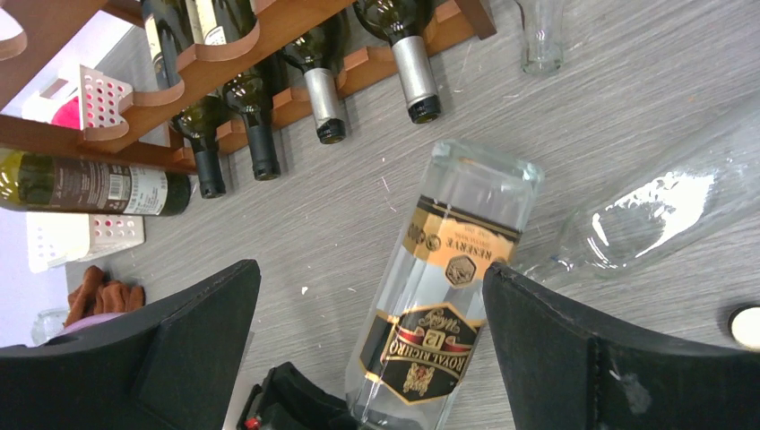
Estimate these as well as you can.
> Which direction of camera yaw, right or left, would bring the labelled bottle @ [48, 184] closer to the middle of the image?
left
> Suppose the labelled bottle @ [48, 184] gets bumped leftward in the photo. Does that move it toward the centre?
no
